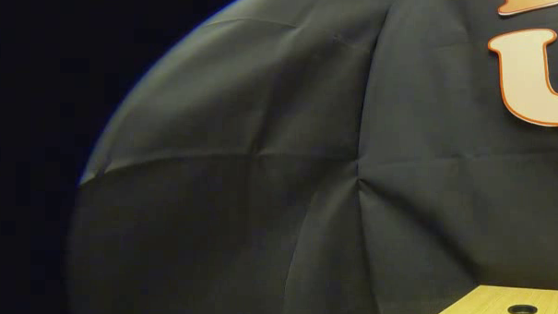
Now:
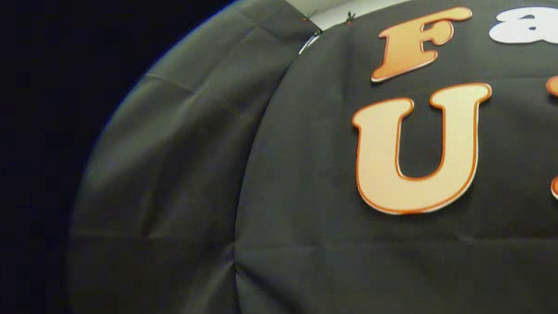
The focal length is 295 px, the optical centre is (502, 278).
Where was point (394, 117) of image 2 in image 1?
[537, 44]
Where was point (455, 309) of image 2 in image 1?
out of view
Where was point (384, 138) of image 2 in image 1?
[528, 61]
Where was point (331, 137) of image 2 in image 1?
[462, 62]
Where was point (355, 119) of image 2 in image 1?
[491, 45]
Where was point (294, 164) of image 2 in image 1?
[425, 82]
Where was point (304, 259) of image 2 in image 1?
[444, 171]
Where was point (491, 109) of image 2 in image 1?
out of view
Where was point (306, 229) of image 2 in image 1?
[446, 142]
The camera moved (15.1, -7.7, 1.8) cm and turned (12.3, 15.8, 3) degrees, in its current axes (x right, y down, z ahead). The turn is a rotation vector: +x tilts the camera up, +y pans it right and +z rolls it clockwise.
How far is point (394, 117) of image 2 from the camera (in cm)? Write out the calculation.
Match in image 1: (537, 44)
Lens distortion: too large to triangulate
Estimated depth: about 54.7 cm
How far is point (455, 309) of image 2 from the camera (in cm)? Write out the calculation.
Match in image 1: out of view, so can't triangulate
Estimated depth: about 59.3 cm
